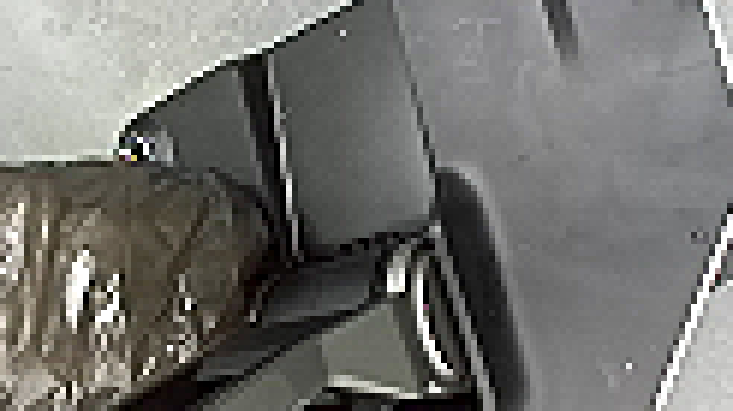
Quick check: how far is the surface at (157, 32) from the surface at (38, 32)? Reply in plain English.
0.346 meters or so.
Estimate the real-world distance between the surface at (211, 163) and the surface at (730, 122). Reply in plain English.
Roughly 0.493 meters.
what depth is the surface at (235, 259) at
Reply in plain English.
Approximately 0.485 meters.
Which is further into the scene, the surface at (443, 330) or the surface at (211, 163)? Reply in plain English.
The more distant is the surface at (211, 163).
What's the depth of the surface at (730, 122) in this frame? Reply in plain English.
Somewhere near 0.355 meters.
Are the camera and the surface at (38, 32) separated by more than 0.52 meters?
Yes.
I'd like the distance from the camera to the surface at (360, 44). Reply in plain English.
Somewhere near 0.558 meters.
